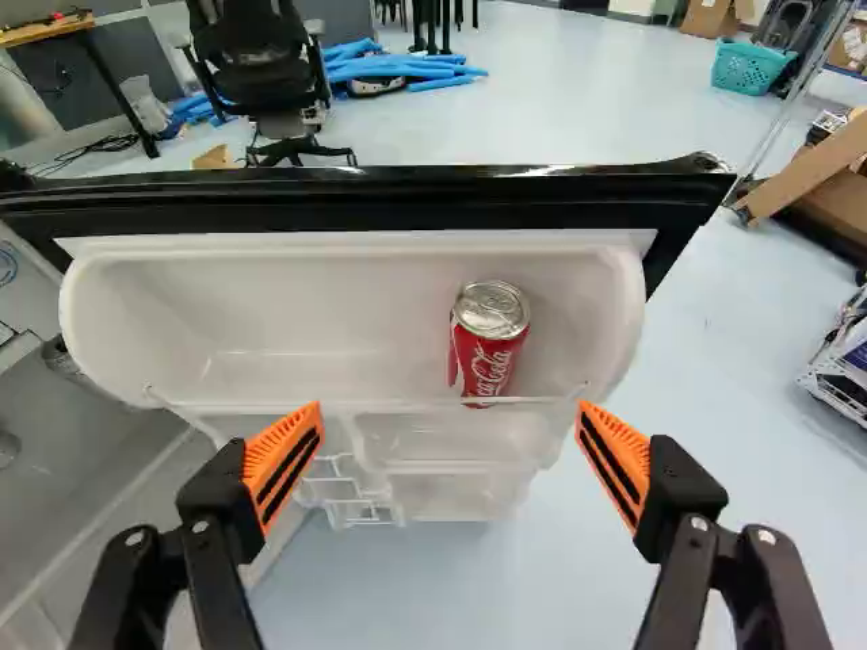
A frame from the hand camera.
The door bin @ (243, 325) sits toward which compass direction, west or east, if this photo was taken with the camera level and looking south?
East
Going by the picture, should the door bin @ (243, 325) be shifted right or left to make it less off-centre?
Right
